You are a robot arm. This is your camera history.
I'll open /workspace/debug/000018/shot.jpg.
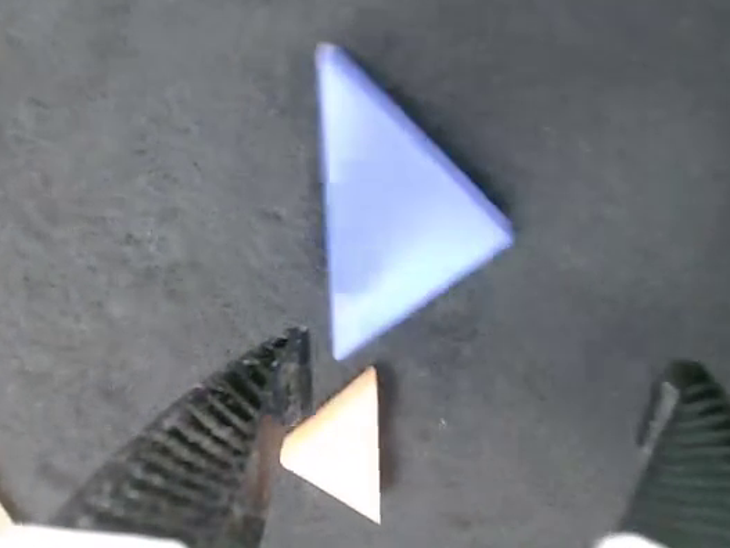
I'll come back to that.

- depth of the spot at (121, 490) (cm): 8.5
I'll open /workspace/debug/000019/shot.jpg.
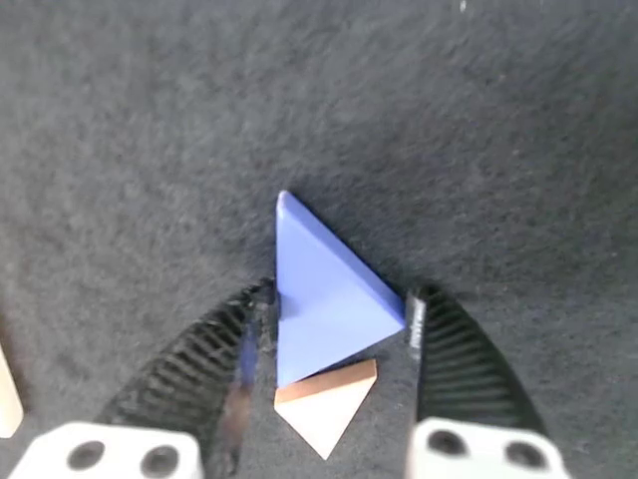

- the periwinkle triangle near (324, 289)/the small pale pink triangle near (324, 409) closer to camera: periwinkle triangle
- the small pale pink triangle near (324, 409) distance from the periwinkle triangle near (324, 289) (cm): 5.0
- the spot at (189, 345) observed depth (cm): 9.9
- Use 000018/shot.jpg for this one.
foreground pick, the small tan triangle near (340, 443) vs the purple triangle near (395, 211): purple triangle
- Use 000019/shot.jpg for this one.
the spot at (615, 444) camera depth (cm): 15.6
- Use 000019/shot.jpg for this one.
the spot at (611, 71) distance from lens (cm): 8.4
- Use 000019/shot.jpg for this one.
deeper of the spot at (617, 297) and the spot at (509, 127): spot at (617, 297)
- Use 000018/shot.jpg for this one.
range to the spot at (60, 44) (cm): 11.2
